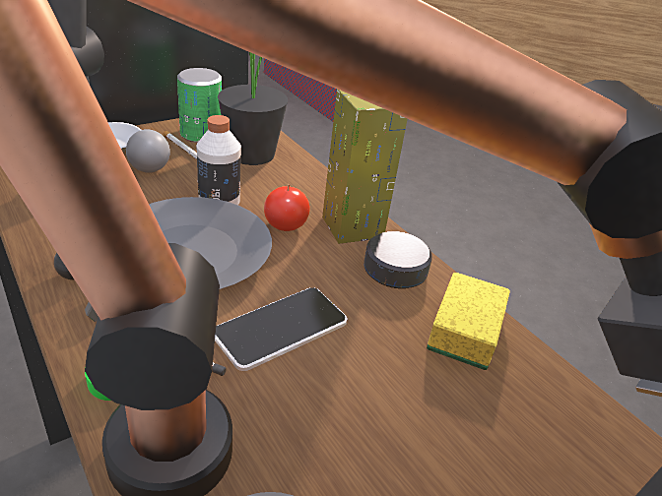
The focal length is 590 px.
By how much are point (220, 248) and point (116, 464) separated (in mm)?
348

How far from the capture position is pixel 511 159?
40.6 centimetres

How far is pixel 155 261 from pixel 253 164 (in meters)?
0.611

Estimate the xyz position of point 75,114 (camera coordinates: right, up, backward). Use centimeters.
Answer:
(-13.8, 7.2, -31.1)

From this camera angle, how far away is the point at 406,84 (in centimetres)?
33.8

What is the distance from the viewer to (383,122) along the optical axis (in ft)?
2.364

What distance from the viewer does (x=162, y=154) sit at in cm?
88.6

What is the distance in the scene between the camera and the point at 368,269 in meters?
0.755

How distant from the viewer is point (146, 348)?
38.1 centimetres

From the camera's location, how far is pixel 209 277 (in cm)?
44.6

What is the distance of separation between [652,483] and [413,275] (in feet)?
1.673

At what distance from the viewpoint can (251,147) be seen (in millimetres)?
943

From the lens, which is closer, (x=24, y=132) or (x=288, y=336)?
(x=24, y=132)

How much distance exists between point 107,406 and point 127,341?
219 mm

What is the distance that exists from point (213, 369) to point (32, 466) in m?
1.035

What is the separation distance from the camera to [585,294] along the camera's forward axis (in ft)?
6.980

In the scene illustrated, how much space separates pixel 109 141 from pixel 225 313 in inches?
14.50

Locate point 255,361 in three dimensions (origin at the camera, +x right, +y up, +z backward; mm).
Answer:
(-79, -120, -613)

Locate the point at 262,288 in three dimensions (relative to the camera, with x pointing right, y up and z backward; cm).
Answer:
(-8.5, -5.1, -72.0)
